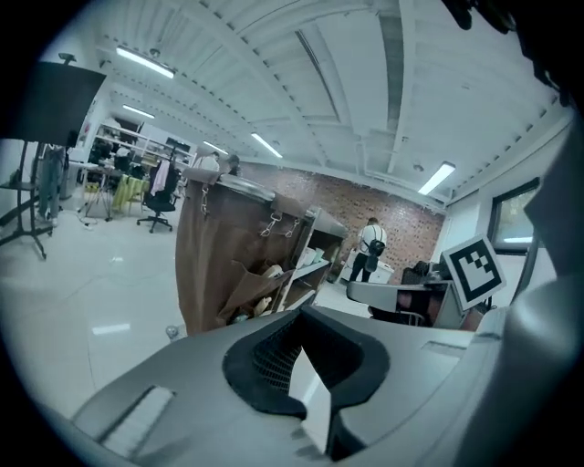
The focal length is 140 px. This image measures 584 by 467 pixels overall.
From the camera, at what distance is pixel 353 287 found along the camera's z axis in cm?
17.2

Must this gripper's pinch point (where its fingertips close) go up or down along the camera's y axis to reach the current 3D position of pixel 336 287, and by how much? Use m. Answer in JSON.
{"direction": "down", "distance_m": 0.977}

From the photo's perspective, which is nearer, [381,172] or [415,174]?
[415,174]

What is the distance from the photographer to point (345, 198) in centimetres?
334.9

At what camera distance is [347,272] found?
2.858 meters

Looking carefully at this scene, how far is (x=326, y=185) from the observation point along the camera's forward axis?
356.8 cm

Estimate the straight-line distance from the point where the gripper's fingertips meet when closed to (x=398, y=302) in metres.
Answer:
0.111

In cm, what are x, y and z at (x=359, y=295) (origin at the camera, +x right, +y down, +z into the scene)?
(8.4, 7.7, 16.0)

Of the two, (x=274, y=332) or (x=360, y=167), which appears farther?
(x=360, y=167)

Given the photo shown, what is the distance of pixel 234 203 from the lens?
0.818 feet

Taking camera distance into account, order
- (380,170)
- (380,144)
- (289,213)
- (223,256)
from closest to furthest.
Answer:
(223,256), (289,213), (380,144), (380,170)

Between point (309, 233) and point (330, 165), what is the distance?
3.704 m

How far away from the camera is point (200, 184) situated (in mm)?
302

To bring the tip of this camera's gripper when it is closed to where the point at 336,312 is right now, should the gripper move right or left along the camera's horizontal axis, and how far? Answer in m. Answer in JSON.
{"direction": "right", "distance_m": 0.022}

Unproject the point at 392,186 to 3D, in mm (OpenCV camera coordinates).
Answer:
(2422, -1214, 2887)

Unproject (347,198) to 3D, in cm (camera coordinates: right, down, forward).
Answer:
(133.4, -94.8, 333.0)

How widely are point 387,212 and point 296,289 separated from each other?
3089 millimetres

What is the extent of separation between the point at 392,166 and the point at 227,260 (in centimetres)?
334.2

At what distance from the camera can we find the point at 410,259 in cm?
265.0

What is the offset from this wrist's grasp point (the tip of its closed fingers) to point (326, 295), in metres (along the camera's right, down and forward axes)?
(0.505, 0.934, 2.023)

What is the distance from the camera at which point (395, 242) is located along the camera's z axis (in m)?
2.827

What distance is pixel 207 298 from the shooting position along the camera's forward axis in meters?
0.279

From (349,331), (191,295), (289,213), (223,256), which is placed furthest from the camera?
(191,295)

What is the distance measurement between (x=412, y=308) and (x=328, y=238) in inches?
40.53

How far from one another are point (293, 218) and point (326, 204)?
3336 mm

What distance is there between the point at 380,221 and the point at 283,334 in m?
3.600

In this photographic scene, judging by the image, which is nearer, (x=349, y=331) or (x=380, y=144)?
(x=349, y=331)
